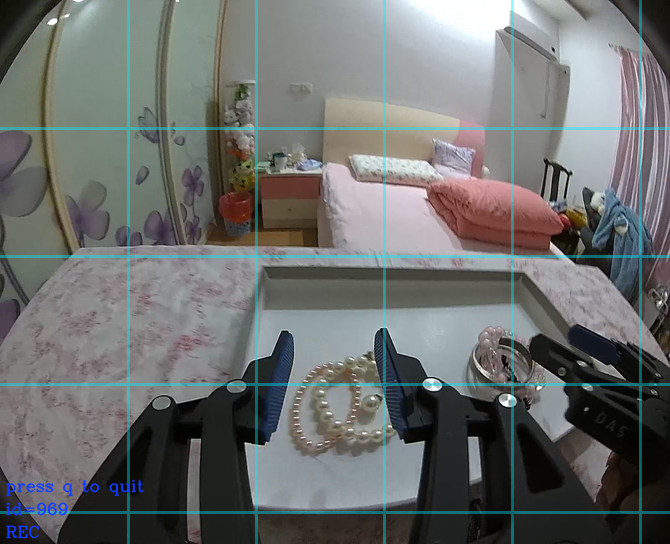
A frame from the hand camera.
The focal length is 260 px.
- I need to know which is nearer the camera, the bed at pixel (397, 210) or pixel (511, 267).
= pixel (511, 267)
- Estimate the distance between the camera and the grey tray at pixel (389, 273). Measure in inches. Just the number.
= 10.4
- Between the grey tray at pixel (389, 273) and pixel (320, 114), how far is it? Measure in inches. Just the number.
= 79.5
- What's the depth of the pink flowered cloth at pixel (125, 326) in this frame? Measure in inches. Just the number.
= 8.0
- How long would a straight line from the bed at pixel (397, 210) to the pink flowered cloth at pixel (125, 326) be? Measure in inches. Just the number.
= 51.3
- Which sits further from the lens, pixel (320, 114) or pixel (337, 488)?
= pixel (320, 114)
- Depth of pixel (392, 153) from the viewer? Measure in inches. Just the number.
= 77.2
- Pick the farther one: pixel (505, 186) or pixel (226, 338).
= pixel (505, 186)
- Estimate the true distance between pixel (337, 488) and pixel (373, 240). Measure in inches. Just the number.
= 38.5
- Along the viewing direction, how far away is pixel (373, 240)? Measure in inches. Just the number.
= 41.2
